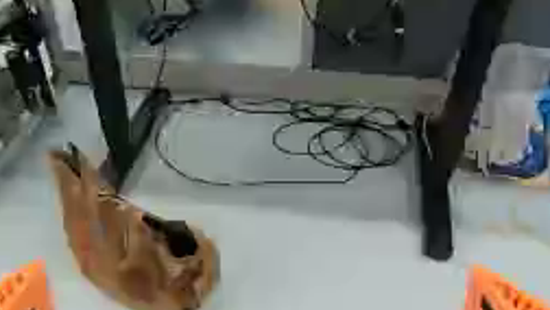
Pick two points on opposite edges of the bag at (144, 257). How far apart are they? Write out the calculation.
True size ≈ 37.6 cm
Endpoints: (58, 200), (207, 298)
Size in the image = √((207 - 58)² + (298 - 200)²) = 178 px
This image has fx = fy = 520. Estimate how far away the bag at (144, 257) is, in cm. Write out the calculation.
Depth = focal length · true size / size in the image = 520 · 37.6 / 178 = 109.8 cm
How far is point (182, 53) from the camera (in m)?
1.700
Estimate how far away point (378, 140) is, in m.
1.619
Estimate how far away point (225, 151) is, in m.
1.567
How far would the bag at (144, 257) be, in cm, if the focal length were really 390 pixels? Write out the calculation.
Depth = focal length · true size / size in the image = 390 · 37.6 / 178 = 82.4 cm
